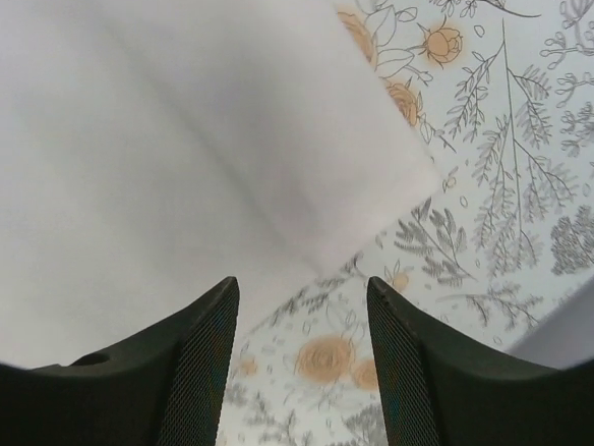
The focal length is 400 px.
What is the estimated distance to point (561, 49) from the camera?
213 millimetres

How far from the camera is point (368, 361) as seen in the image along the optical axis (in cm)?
27.0

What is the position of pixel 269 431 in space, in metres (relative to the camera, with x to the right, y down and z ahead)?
(-0.020, 0.146, 0.275)

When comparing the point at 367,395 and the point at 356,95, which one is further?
the point at 367,395

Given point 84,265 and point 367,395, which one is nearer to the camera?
point 84,265

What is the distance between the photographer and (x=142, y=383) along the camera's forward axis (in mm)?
63

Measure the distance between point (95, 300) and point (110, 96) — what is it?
0.106 metres

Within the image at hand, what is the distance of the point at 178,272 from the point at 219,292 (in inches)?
3.96

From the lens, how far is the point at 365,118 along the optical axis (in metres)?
0.205

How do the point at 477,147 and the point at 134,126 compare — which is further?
the point at 477,147

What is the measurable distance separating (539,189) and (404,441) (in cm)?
21.2

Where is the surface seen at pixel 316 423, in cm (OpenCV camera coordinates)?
(1.4, 14.4, 28.2)

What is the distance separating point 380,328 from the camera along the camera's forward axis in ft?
0.390

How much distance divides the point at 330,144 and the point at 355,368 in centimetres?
15.5

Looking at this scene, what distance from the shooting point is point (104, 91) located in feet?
0.577

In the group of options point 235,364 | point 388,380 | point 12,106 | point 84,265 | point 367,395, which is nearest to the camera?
point 388,380

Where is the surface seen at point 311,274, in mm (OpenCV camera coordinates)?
(9, 30, 234)

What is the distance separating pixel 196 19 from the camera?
0.568ft

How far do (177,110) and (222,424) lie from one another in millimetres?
202

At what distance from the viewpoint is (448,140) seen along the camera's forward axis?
8.64 inches

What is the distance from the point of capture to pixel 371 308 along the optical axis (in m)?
0.137

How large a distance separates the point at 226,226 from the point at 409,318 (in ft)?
0.429

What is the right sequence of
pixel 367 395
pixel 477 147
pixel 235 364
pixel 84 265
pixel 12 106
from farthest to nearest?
pixel 367 395 → pixel 235 364 → pixel 477 147 → pixel 84 265 → pixel 12 106
